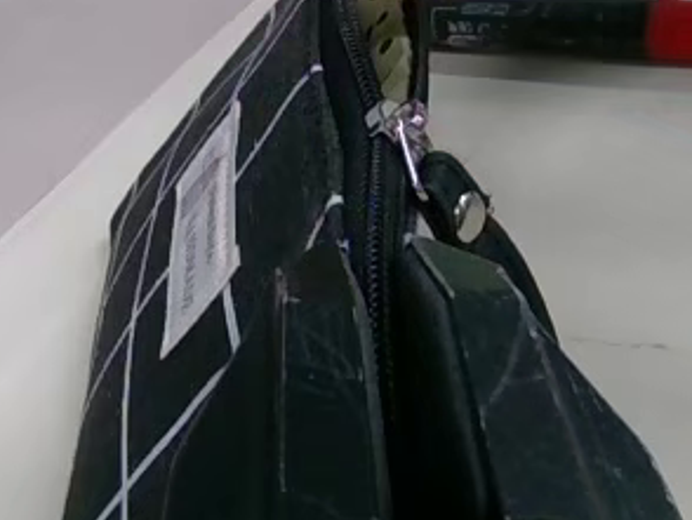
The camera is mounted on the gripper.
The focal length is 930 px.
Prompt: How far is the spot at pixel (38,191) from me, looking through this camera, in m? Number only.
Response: 0.339

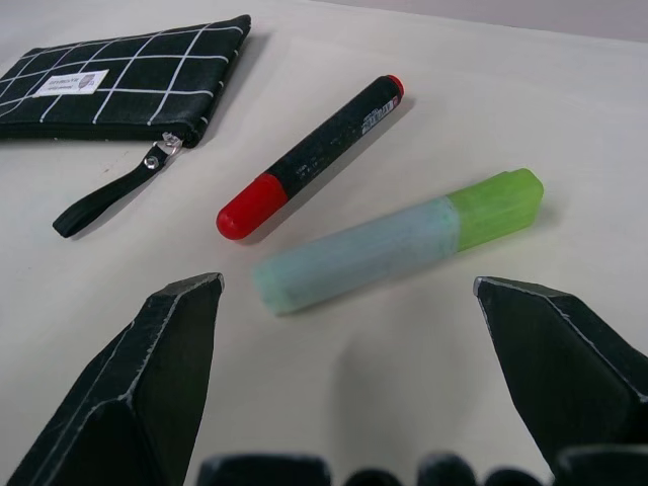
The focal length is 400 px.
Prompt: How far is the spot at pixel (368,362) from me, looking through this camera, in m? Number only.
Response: 0.150

